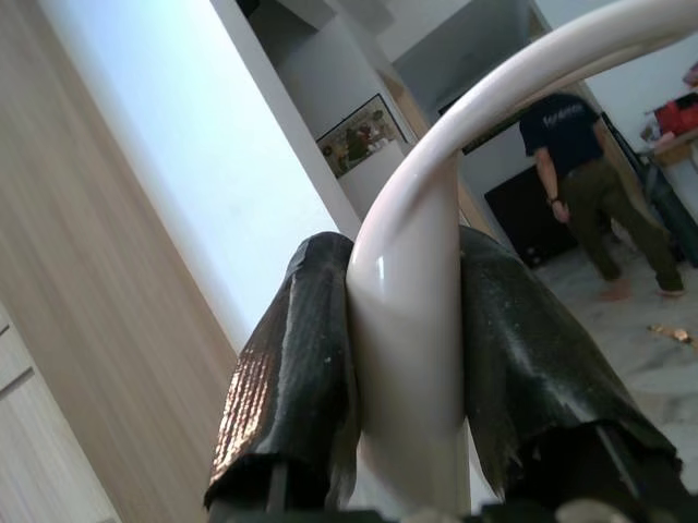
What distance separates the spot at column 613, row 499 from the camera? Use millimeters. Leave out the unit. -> 76
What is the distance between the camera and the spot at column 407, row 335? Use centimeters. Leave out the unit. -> 7.0
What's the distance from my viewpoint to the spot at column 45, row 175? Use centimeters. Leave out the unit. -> 98.8
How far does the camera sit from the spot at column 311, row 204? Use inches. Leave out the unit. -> 39.7
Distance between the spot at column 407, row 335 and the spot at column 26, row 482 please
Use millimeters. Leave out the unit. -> 1099
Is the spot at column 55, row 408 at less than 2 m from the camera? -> Yes.
